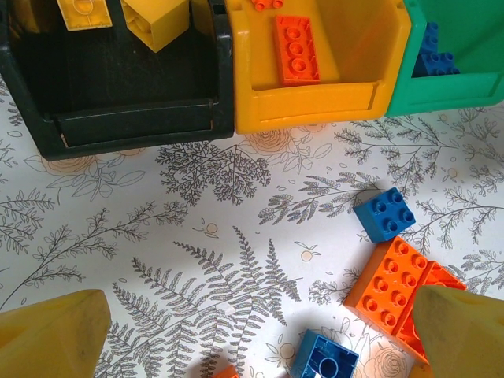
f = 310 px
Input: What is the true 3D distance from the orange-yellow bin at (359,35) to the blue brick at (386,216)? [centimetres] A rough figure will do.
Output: ~14 cm
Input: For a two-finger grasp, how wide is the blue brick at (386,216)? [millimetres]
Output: ~36 mm
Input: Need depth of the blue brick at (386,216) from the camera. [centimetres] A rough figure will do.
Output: ~23 cm
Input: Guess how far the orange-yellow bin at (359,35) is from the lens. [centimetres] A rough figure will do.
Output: ~24 cm
